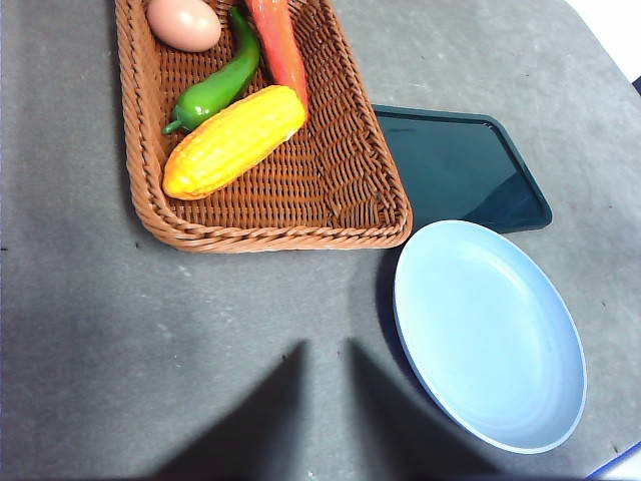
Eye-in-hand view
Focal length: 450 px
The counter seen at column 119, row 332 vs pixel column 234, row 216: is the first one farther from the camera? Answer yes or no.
no
